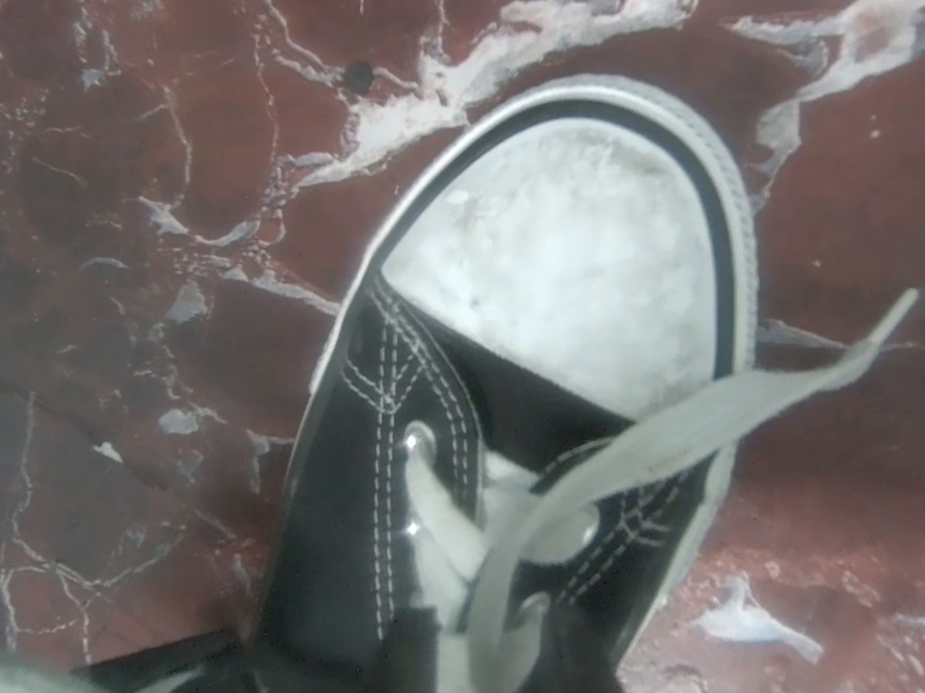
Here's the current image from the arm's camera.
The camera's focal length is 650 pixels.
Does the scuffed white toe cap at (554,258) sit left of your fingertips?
no
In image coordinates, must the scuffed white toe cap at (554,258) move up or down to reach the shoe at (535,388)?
down
